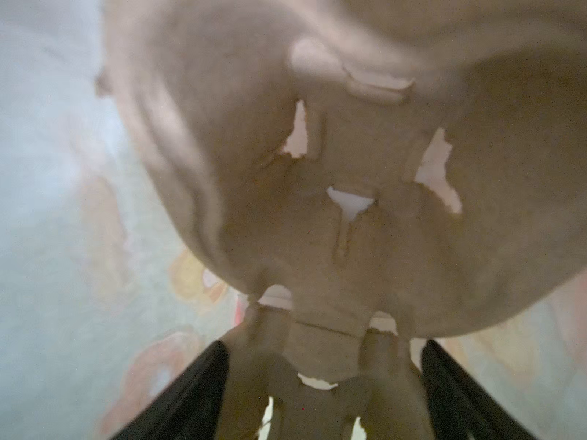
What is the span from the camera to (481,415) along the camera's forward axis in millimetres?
58

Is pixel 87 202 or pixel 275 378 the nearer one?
pixel 275 378

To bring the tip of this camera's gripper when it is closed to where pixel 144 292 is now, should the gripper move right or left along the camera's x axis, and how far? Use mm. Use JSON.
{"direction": "left", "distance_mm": 96}

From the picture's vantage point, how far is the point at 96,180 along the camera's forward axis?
13.4cm

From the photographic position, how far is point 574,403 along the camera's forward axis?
0.129 meters

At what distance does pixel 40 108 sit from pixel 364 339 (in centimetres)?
16.9

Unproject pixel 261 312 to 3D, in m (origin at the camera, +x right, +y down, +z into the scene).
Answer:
(-0.011, 0.031, 0.090)

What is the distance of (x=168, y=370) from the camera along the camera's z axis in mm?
169

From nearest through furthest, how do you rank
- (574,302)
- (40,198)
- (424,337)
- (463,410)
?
(463,410)
(424,337)
(574,302)
(40,198)

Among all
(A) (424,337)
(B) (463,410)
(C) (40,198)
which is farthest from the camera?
(C) (40,198)

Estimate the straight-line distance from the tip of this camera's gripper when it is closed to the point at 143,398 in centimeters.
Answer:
15.5

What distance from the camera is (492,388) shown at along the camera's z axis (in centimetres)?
13.5

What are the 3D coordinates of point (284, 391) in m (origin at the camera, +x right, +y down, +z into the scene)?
(-0.003, 0.055, 0.086)

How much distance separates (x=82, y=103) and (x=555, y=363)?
27.1cm

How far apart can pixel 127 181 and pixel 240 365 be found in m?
0.100

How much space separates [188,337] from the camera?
0.518 feet

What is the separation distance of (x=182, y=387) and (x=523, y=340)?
165mm

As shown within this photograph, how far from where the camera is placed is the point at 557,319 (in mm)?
115

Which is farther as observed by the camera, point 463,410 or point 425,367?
point 425,367

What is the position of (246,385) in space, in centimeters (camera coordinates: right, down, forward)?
(-1.5, 5.2, 8.6)

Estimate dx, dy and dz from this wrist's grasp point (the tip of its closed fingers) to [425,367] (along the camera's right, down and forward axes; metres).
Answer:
(0.037, 0.002, -0.009)

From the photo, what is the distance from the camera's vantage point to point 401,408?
7.6cm

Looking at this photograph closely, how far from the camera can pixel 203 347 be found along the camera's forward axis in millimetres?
158

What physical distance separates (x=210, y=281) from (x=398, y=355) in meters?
0.102

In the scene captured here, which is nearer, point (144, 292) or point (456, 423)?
point (456, 423)

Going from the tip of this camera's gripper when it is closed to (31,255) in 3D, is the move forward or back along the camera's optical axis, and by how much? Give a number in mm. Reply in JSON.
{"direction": "forward", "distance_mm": 63}
